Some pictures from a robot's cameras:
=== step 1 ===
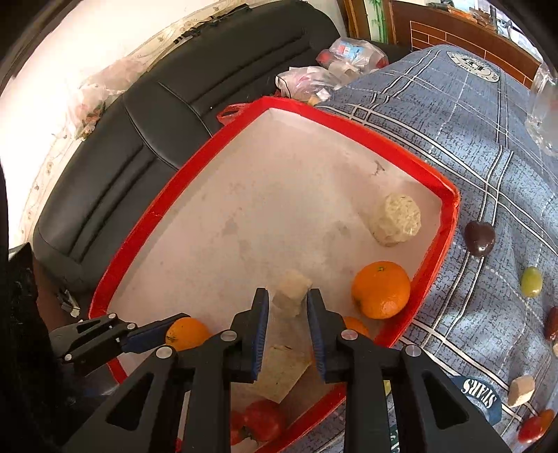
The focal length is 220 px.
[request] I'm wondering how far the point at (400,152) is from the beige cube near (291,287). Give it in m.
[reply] Straight line: 0.127 m.
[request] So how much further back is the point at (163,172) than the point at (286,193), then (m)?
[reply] Estimated 0.498 m.
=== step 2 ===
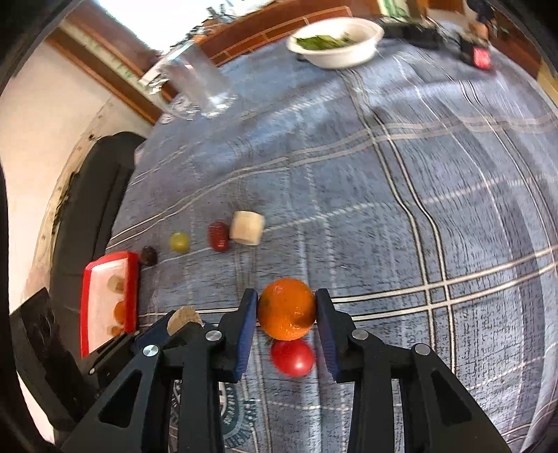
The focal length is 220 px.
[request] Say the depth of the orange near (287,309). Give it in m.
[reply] Approximately 0.106 m.
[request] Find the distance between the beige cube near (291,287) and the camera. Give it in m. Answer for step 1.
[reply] 0.123 m.
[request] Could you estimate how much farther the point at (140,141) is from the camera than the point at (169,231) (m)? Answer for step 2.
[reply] Looks like 0.739 m.
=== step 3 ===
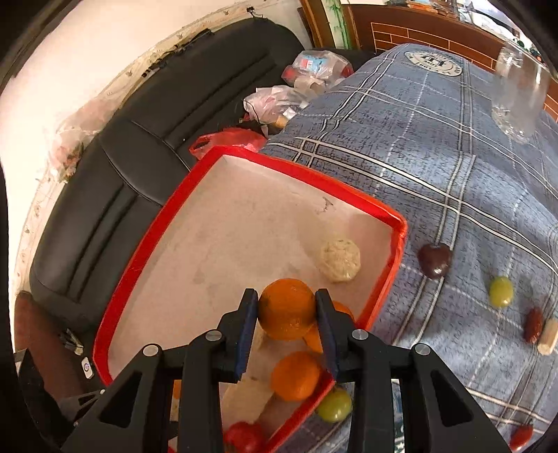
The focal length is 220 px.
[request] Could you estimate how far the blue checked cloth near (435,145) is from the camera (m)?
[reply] Looks like 0.156 m.
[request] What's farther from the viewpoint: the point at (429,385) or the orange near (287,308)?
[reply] The orange near (287,308) is more distant.
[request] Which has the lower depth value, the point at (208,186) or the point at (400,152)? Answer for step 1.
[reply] The point at (400,152) is the nearer one.
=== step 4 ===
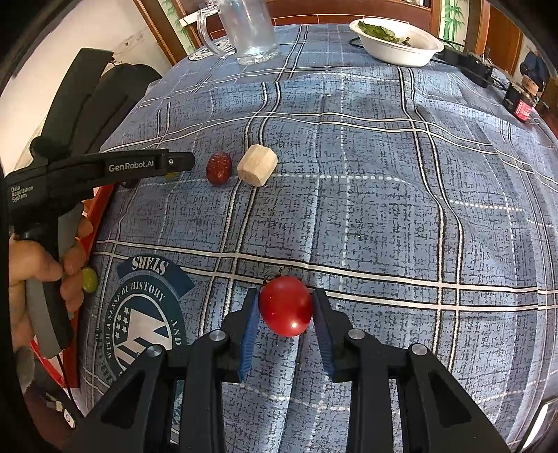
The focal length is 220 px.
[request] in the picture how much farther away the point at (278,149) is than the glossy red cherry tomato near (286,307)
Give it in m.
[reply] It's 0.061 m deeper.
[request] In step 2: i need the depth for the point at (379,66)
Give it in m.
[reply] It's 0.185 m away.
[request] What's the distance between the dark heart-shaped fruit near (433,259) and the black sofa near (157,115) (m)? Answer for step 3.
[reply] Straight line: 0.873 m.
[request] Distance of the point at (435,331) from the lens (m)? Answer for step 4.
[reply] 0.102 m.
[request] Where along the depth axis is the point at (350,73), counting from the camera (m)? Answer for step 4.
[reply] Looks like 0.175 m.
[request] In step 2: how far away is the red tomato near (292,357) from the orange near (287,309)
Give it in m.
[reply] Around 0.049 m.
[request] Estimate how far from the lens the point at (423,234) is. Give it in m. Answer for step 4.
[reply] About 0.125 m from the camera.
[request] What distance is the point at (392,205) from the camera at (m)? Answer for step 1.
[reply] 0.114 m or so.
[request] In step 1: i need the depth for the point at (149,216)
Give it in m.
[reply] I'd say 0.168 m.
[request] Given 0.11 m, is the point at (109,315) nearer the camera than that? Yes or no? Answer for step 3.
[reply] no
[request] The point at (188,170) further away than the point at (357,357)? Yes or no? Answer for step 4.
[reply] yes
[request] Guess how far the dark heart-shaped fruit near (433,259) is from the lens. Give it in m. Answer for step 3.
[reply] Its depth is about 0.129 m.
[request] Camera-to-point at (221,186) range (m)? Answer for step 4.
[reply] I'd estimate 0.171 m.
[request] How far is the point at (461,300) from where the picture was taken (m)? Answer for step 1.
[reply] The point at (461,300) sits about 0.112 m away.
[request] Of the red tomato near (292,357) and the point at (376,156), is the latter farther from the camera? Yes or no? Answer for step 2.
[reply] yes
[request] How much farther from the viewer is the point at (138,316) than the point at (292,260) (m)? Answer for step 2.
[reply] The point at (138,316) sits 0.070 m further back.
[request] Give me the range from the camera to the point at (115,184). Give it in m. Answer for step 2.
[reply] Somewhere near 0.851 m.
